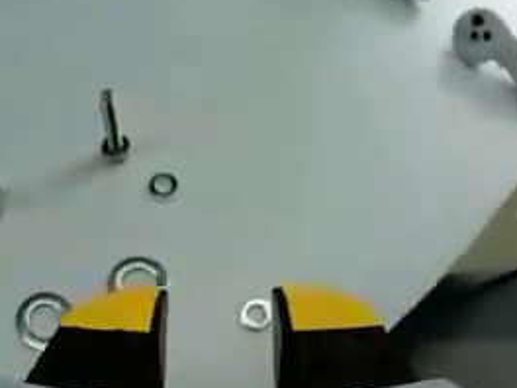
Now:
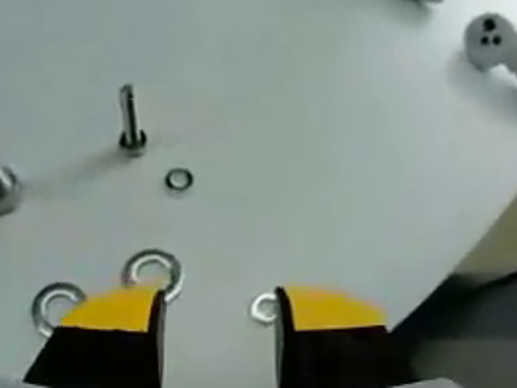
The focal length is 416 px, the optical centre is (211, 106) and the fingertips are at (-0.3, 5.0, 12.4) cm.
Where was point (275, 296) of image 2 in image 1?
[268, 299]
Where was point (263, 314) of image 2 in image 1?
[252, 320]
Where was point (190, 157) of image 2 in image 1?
[176, 162]
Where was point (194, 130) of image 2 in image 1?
[180, 133]
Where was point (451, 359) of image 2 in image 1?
[448, 360]
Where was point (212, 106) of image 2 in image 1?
[197, 109]
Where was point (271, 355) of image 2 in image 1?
[268, 356]
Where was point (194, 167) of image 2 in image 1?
[179, 171]
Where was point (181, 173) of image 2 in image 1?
[165, 178]
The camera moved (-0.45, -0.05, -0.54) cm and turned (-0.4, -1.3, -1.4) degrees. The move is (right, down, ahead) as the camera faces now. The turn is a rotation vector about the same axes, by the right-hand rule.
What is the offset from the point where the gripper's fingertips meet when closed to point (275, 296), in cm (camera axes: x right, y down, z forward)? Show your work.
Match in image 1: (268, 299)
Lens distortion: too large to triangulate
Depth: about 23.0 cm
Right of the camera: about 3.8 cm
Down from the camera: about 11.5 cm
Offset = (right, down, depth) - fingertips = (3.8, 11.5, 23.0) - (-0.3, 5.0, 12.4) = (4.1, 6.5, 10.6) cm
If I closed now, would that point be between the fingertips? no
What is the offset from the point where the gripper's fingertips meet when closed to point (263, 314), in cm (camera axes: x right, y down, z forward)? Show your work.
Match in image 1: (252, 320)
Lens distortion: too large to triangulate
Depth: about 22.3 cm
Right of the camera: about 3.0 cm
Down from the camera: about 12.3 cm
Offset = (right, down, depth) - fingertips = (3.0, 12.3, 22.3) - (-0.3, 5.0, 12.4) = (3.3, 7.3, 9.9) cm
If I closed now, would that point be between the fingertips? no
